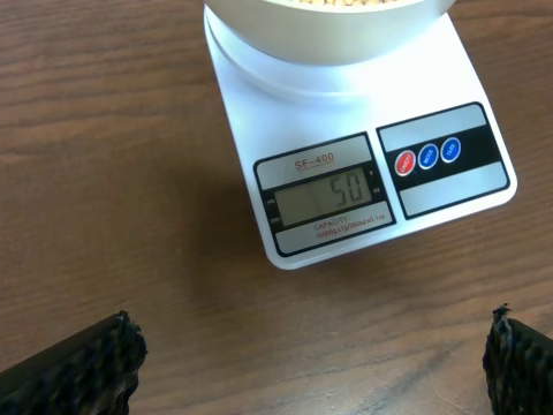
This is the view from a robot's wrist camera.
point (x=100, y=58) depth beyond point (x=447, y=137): 2.0 inches
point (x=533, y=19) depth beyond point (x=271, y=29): 3.5 inches
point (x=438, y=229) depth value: 8.4 inches
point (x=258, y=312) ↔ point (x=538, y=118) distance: 8.6 inches
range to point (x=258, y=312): 8.2 inches
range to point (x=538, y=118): 9.0 inches
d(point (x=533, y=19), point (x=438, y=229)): 7.0 inches
